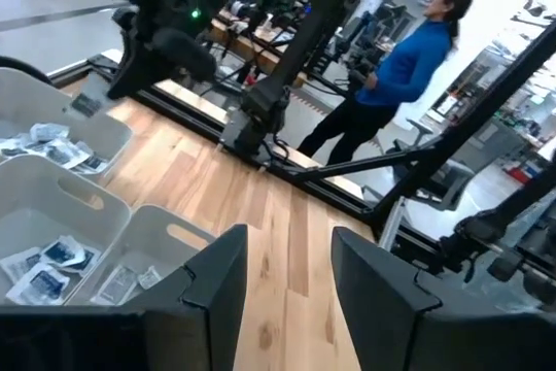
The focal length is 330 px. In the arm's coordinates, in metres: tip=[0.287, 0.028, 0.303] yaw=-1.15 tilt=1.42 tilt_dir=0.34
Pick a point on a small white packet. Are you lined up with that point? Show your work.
Small white packet: pixel (63, 254)
Going straight down, the gripper lands: below the image
Gap right in the image ≈ -0.125 m
Gap up in the image ≈ 0.194 m
Image right, in the arm's axes = (cos(yaw), sin(yaw)) = (cos(-1.15), sin(-1.15)) = (0.408, -0.913)
Image up, in the arm's axes = (-sin(yaw), cos(yaw)) = (0.913, 0.408)
Move = gap right × image right + gap up × image up = -0.125 × (0.408, -0.913) + 0.194 × (0.913, 0.408) = (0.126, 0.193) m
Target = tip + move = (0.287, 0.028) + (0.126, 0.193) = (0.413, 0.221) m
Length of the move = √(0.126² + 0.193²) = 0.230 m
Lined up (within 0.02 m)? 0.230 ≥ 0.02, so no
